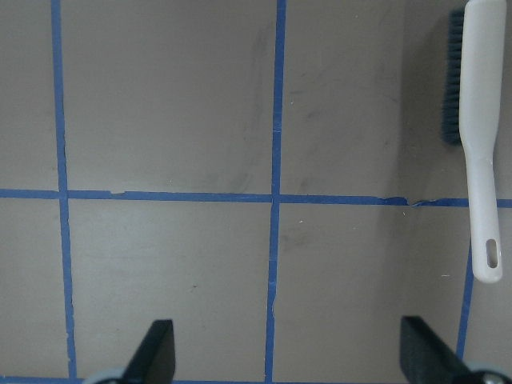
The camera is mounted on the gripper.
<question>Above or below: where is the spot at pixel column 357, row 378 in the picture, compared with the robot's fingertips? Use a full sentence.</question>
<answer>In the picture, the spot at pixel column 357, row 378 is below the robot's fingertips.</answer>
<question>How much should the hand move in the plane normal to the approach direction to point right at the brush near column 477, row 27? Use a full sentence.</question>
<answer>In the gripper's own frame, pointing the fingers straight at the brush near column 477, row 27 calls for a shift of 197 millimetres right and 197 millimetres up.</answer>
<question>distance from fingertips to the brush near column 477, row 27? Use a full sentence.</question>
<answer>The separation between the fingertips and the brush measures 348 millimetres.</answer>
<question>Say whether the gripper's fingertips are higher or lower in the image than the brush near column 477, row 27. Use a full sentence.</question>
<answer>In the image, the gripper's fingertips appear lower than the brush near column 477, row 27.</answer>
